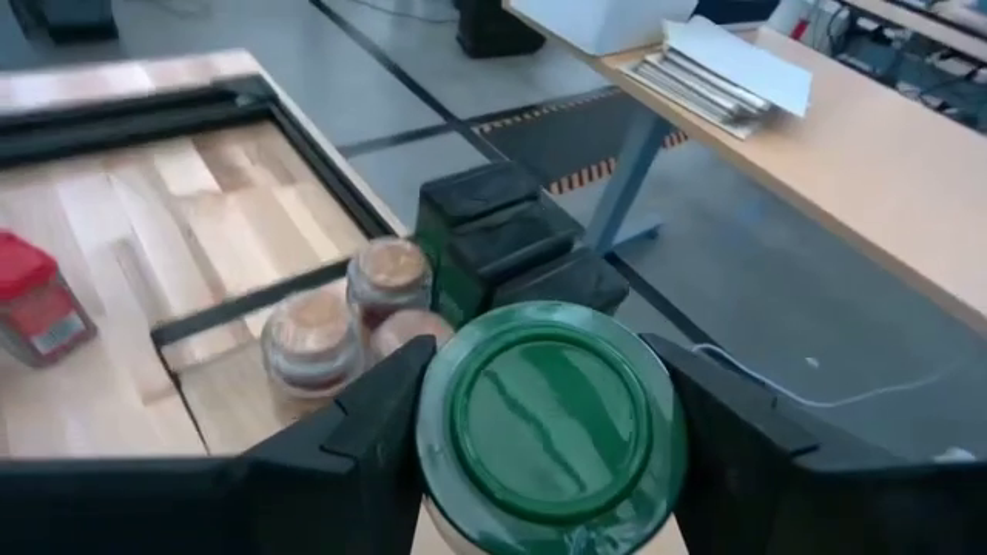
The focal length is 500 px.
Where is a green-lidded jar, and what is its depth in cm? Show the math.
Location: (549, 430)
Opposite edges: (417, 427), (683, 427)
Span in pixels = 683 - 417 = 266 px
Actual span ≈ 4.3 cm
Distance from the camera = focal length * actual span / span in pixels = 500 * 4.3 / 266 = 8.1 cm
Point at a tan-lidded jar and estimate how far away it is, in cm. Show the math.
Location: (310, 338)
Opposite edges: (265, 365), (360, 339)
Span in pixels = sqrt((360 - 265)^2 + (365 - 339)^2) = 98 px
Actual span ≈ 3.8 cm
Distance from the camera = focal length * actual span / span in pixels = 500 * 3.8 / 98 = 19.4 cm
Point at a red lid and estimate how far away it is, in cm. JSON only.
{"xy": [28, 269], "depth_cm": 32.9}
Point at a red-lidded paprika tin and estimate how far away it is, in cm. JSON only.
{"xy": [47, 324], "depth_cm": 35.0}
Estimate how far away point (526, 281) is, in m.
0.205
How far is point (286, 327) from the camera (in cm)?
19.7
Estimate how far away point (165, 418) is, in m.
0.361
